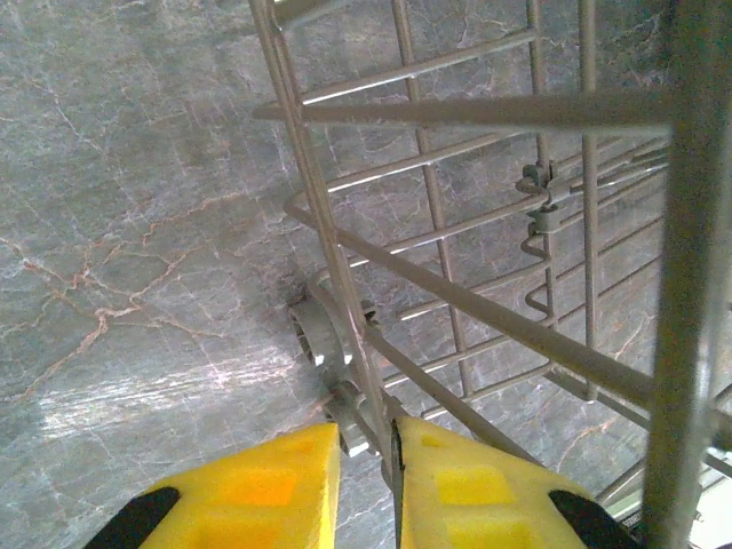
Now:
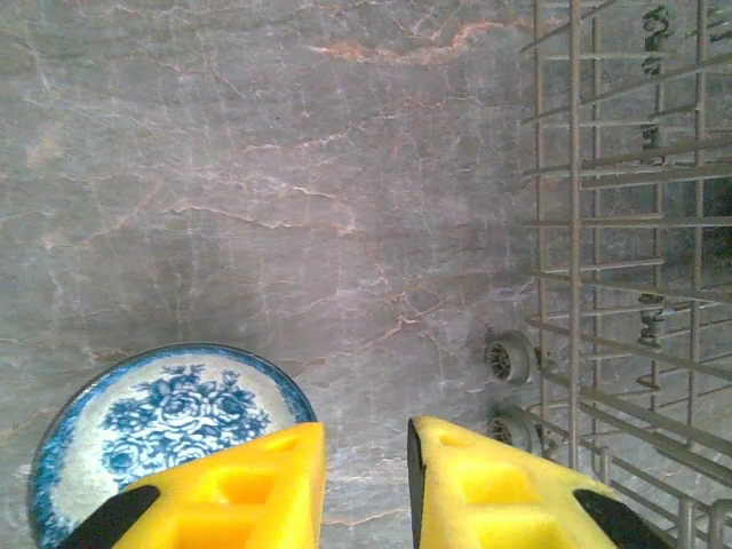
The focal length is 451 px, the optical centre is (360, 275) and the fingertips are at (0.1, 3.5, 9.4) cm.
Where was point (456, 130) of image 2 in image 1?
out of view
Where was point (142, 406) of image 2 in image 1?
out of view
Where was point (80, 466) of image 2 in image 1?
out of view
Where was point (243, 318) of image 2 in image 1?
out of view
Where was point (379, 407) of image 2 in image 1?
[119, 446]
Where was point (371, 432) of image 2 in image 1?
[120, 481]
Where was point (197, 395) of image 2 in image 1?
out of view
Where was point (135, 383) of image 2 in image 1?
out of view
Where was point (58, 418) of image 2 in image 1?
out of view
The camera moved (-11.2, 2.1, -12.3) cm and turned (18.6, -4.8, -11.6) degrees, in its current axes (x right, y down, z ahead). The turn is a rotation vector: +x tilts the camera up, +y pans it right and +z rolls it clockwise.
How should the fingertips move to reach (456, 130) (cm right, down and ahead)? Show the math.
In image 1: out of view, so can't triangulate
Depth by eye ≈ 28.6 cm
Right of the camera = (x − centre x) × depth ÷ focal length = (456 − 360) × 28.6 ÷ 451 = 6.1 cm
Down from the camera = (y − centre y) × depth ÷ focal length = (130 − 275) × 28.6 ÷ 451 = -9.2 cm
From the fingertips = (right, down, depth) − fingertips = (6.1, -9.2, 28.6) − (0.1, 3.5, 9.4) = (6.0, -12.7, 19.2) cm
Would the fingertips close on that exact spot? no
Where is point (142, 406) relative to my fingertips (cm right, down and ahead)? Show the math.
In image 1: out of view, so can't triangulate
Depth by eye ≈ 22.1 cm
Right of the camera = (x − centre x) × depth ÷ focal length = (142 − 360) × 22.1 ÷ 451 = -10.7 cm
Down from the camera = (y − centre y) × depth ÷ focal length = (406 − 275) × 22.1 ÷ 451 = 6.4 cm
From the fingertips = (right, down, depth) − fingertips = (-10.7, 6.4, 22.1) − (0.1, 3.5, 9.4) = (-10.8, 2.9, 12.7) cm
Would the fingertips close on that exact spot? no
